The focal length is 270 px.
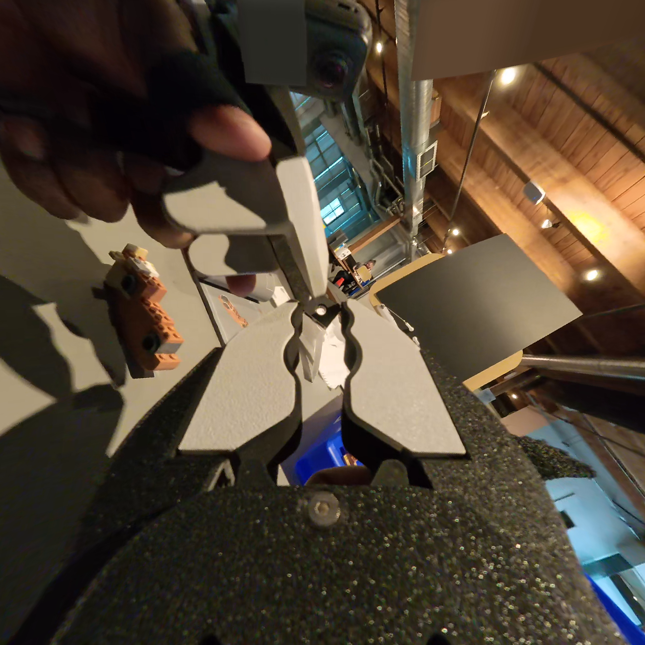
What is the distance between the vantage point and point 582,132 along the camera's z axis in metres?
2.641

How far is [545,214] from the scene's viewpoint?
3.698 meters

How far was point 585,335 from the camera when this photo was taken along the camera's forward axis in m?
4.139

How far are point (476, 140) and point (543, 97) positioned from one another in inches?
52.10

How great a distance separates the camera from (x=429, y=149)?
3980 mm

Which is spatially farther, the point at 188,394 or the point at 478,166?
the point at 478,166

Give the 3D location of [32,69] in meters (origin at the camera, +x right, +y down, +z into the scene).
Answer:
(-0.112, -0.097, 0.104)

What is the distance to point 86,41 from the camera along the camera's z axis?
0.320ft

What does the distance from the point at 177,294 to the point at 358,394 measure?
0.847 feet

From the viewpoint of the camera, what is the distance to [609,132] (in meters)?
2.381

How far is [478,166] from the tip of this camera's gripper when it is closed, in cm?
549.8

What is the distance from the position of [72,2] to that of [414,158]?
16.352ft

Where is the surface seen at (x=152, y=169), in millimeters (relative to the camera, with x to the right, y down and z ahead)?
(-78, -70, 125)

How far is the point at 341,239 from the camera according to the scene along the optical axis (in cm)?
446.3

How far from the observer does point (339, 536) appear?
1.82 inches

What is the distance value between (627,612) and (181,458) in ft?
25.952

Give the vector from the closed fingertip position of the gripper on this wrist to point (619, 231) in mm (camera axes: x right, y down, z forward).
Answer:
(3005, -913, 2593)

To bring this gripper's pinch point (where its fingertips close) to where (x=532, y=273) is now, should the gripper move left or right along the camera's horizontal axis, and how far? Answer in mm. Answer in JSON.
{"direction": "right", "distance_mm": 547}

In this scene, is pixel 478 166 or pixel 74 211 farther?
pixel 478 166

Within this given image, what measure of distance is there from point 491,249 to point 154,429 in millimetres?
855

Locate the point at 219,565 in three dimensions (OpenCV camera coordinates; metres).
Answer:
(-0.016, 0.038, 0.043)

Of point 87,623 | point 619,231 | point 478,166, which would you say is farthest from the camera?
point 478,166

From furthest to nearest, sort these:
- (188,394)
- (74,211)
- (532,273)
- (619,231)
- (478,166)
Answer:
(478,166)
(619,231)
(532,273)
(74,211)
(188,394)

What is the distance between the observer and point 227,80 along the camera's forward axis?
0.346 ft

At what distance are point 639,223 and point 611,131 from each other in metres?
0.971

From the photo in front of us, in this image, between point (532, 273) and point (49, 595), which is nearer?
point (49, 595)

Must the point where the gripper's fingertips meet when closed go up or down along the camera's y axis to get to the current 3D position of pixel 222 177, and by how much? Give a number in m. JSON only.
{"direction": "up", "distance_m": 0.048}
